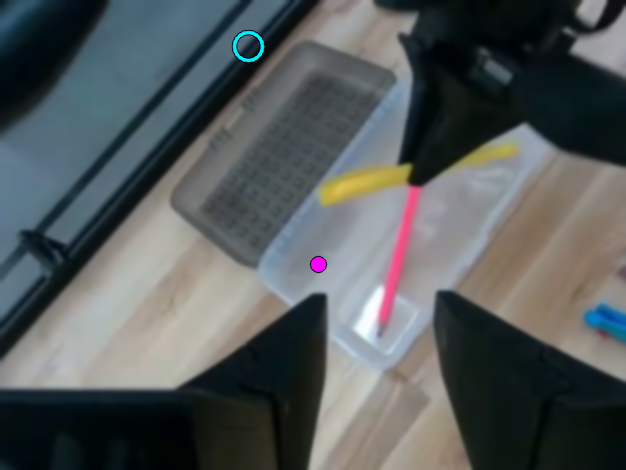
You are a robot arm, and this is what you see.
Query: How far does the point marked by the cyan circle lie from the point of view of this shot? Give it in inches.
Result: 19.0 in
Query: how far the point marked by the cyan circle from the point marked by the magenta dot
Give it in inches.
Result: 11.0 in
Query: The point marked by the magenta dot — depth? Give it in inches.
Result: 14.1 in
